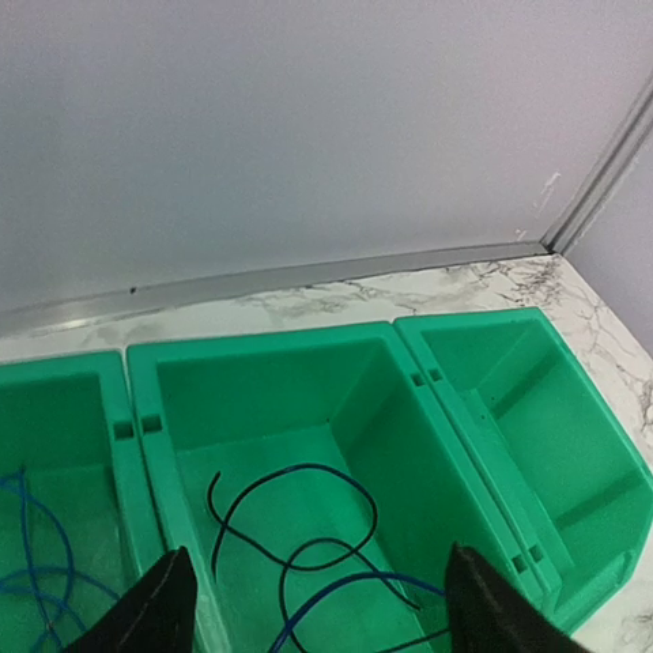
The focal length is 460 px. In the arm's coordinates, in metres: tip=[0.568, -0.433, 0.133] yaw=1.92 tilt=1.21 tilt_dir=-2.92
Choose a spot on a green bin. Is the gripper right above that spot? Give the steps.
Green bin: at (52, 418)
Where the gripper would land: (239, 628)
Offset right in the image ≈ -0.089 m
Offset up in the image ≈ 0.062 m
Image right, in the arm's axes = (cos(yaw), sin(yaw)) = (cos(1.92), sin(1.92)) = (-0.342, 0.940)
Image up, in the arm's axes = (-sin(yaw), cos(yaw)) = (-0.940, -0.342)
Move = offset right × image right + offset up × image up = -0.089 × (-0.342, 0.940) + 0.062 × (-0.940, -0.342) = (-0.028, -0.105) m
New position = tip + move = (0.568, -0.433) + (-0.028, -0.105) = (0.540, -0.538) m
Length of the move = √((-0.028)² + (-0.105)²) = 0.109 m
Lined up (within 0.02 m)? 0.109 ≥ 0.02, so no
